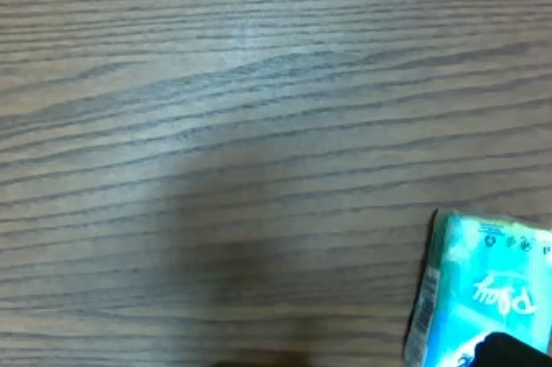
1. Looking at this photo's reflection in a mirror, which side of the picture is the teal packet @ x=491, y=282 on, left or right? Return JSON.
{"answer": "left"}
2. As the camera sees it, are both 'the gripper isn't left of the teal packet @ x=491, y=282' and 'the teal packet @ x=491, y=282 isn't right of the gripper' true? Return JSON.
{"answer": "no"}
